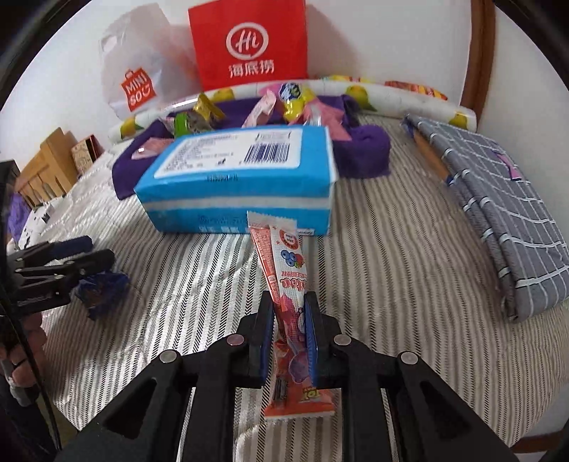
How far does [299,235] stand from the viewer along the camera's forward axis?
171mm

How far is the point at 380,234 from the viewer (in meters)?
0.17

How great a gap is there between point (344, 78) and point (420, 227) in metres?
0.41

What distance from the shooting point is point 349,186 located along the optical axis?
213 millimetres

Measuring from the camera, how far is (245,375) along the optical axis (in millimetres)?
64

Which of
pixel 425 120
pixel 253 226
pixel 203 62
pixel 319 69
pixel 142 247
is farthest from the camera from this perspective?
pixel 319 69

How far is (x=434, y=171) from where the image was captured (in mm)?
233

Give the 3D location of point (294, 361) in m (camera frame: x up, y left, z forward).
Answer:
(-0.059, -0.003, 0.097)

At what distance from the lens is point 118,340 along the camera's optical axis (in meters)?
0.12

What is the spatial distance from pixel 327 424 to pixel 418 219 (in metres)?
0.18

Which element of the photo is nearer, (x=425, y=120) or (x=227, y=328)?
(x=227, y=328)

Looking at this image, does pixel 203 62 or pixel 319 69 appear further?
pixel 319 69

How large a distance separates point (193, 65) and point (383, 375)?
0.60 meters

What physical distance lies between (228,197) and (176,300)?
8.4cm

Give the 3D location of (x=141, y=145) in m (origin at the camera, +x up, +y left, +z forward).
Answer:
(0.149, 0.231, 0.260)

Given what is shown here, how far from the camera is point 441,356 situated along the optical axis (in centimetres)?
10.5

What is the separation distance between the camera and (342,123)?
26.6 centimetres

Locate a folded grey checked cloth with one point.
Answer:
(498, 199)
